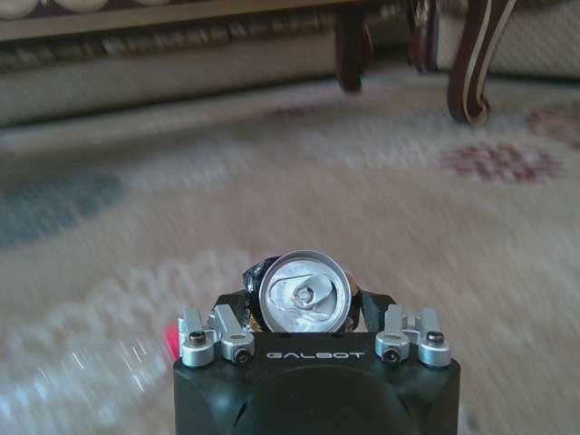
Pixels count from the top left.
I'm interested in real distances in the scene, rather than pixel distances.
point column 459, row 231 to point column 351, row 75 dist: 110.1cm
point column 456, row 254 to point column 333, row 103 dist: 100.3cm
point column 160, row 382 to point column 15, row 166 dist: 99.7cm
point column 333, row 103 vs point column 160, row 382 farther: point column 333, row 103
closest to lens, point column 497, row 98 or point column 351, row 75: point column 497, row 98
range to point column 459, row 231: 47.1cm
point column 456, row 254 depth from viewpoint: 43.0cm
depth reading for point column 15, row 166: 99.6cm
